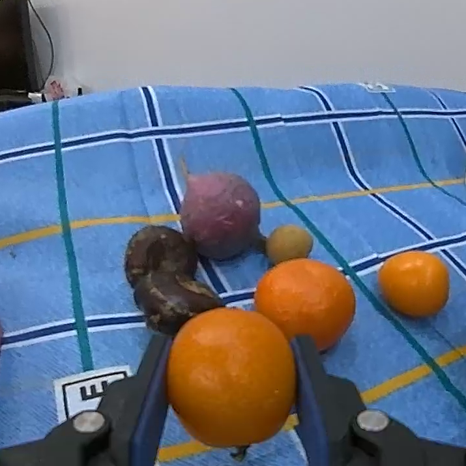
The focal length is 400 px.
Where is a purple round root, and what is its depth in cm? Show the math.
Pixel: (221, 214)
Edge pixels: (218, 171), (223, 261)
Apparent span = √((223 - 218)² + (261 - 171)²) = 90 px
Actual span ≈ 5.1 cm
Depth = focal length · actual span / apparent span = 400 · 5.1 / 90 = 22.7 cm
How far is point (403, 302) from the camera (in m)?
0.195
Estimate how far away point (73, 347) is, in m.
0.179
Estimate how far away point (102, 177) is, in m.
0.273
